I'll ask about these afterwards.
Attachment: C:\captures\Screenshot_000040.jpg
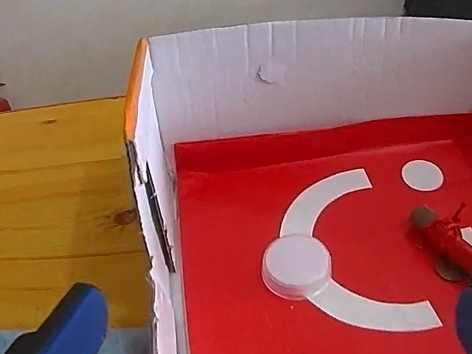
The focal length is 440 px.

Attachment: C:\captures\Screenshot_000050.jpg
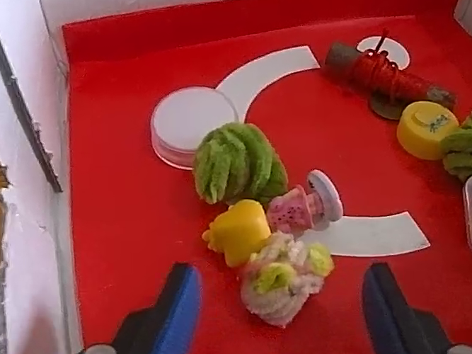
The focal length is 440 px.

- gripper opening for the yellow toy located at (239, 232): 2.3 cm.
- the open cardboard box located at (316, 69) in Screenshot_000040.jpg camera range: 28.5 cm.
